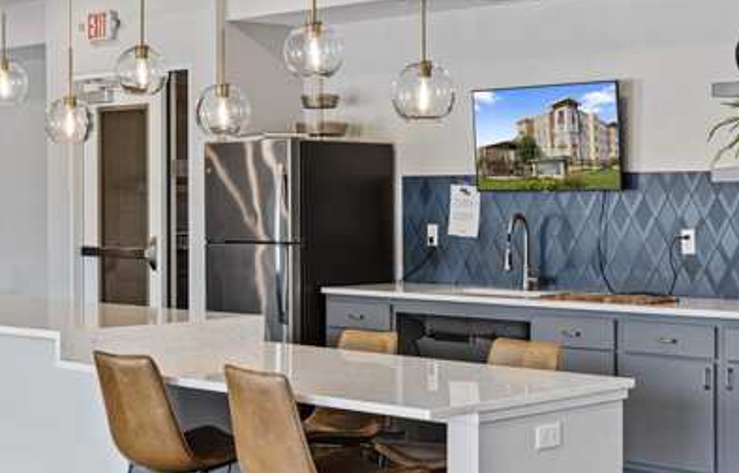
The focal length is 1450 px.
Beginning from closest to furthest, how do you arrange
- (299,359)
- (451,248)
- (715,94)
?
(299,359) < (715,94) < (451,248)

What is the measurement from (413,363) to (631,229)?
2300mm

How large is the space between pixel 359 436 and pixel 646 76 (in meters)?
2.64

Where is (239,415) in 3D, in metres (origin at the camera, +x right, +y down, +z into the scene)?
(-0.40, 0.55, 4.50)

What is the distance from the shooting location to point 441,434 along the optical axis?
7.47 m

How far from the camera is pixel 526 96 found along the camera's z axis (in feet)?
24.7

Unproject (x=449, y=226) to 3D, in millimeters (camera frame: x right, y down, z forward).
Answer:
(446, -58, 8091)

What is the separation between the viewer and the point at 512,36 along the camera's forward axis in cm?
767

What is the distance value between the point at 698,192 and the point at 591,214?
646mm

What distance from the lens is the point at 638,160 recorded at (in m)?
7.13

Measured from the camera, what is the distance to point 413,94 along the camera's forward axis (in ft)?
16.8

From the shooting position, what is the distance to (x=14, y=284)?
11.2m

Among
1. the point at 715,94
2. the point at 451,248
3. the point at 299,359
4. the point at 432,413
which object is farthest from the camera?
the point at 451,248

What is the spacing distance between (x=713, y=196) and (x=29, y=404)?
128 inches

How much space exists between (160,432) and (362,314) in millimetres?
2915

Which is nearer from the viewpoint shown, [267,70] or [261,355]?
[261,355]

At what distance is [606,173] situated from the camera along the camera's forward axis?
719cm

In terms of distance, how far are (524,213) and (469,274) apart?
0.51 meters

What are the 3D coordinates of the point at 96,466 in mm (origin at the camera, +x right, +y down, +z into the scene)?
(-1057, 891, 5656)

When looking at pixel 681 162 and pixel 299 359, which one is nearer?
pixel 299 359

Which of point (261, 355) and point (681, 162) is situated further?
point (681, 162)

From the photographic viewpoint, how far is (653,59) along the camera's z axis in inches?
277

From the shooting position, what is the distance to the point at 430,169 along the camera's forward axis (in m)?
8.22
